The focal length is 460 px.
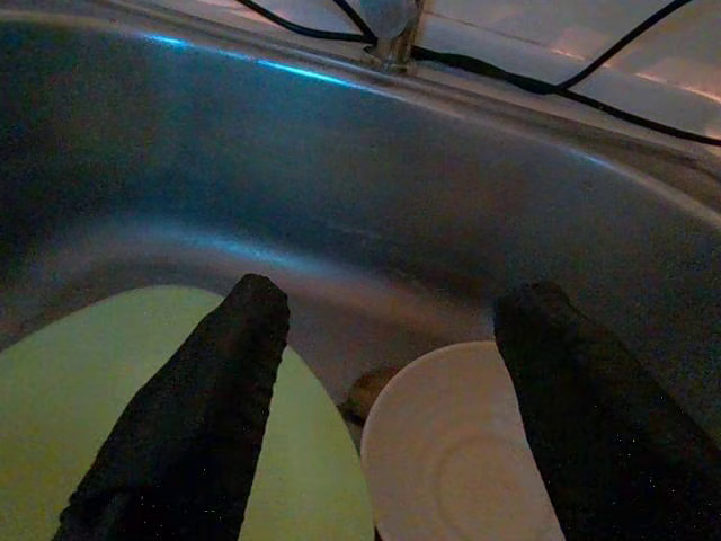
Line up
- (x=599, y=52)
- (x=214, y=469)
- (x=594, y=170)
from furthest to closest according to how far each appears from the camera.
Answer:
(x=599, y=52), (x=594, y=170), (x=214, y=469)

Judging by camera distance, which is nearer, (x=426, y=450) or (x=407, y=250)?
(x=426, y=450)

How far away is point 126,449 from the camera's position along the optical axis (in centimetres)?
5.7

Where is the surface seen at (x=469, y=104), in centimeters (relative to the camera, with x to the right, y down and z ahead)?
(7.8, -11.7, 32.3)

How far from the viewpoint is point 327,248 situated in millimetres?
378

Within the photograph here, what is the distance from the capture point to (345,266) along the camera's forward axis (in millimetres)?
384

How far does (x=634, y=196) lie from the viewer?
300 mm

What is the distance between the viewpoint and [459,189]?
1.105 ft

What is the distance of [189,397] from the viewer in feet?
0.20

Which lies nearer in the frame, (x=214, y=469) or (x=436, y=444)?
(x=214, y=469)

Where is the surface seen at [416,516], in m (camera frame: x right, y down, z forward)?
(0.035, 0.157, 0.281)

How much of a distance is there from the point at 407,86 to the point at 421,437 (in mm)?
249

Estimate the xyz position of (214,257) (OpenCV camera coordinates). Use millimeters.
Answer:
(-121, -7, 372)

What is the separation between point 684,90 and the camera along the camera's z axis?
1.182 feet

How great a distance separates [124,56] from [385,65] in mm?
178

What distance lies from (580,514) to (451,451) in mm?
275

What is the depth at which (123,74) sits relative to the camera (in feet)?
0.98

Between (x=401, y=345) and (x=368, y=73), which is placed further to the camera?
(x=401, y=345)

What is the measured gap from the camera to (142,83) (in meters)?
0.30

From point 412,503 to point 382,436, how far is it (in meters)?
0.05

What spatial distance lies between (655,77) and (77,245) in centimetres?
47.2

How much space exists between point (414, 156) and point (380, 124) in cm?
3.3

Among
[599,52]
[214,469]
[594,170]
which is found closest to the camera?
[214,469]
